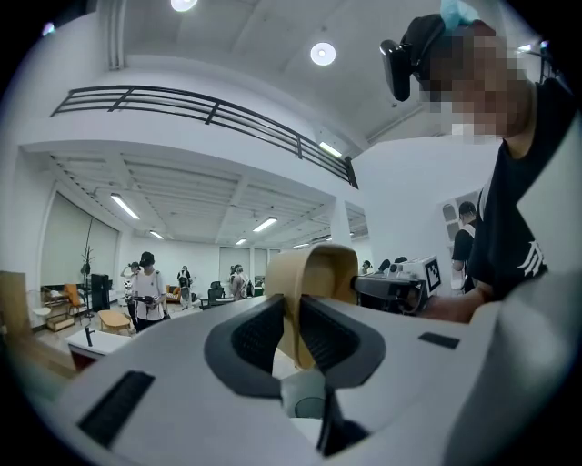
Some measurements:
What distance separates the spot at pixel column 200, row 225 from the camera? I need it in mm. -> Approximately 3806 mm
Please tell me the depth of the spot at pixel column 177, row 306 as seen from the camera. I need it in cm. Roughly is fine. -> Approximately 378 cm
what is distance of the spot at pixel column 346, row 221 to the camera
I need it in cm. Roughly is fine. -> Approximately 226 cm
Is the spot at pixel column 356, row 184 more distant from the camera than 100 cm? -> Yes
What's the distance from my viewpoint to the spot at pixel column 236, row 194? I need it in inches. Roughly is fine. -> Approximately 84 in
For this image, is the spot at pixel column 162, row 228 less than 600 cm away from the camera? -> Yes
